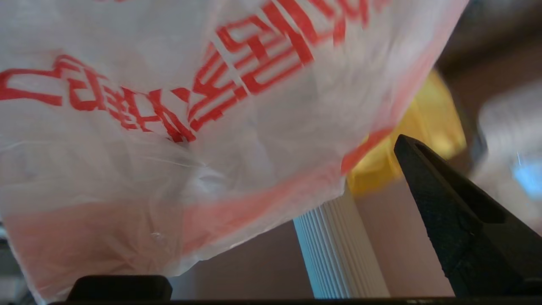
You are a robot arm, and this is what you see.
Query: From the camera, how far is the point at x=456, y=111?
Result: 48.1 centimeters.
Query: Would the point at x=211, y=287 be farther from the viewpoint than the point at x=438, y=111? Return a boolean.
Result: True
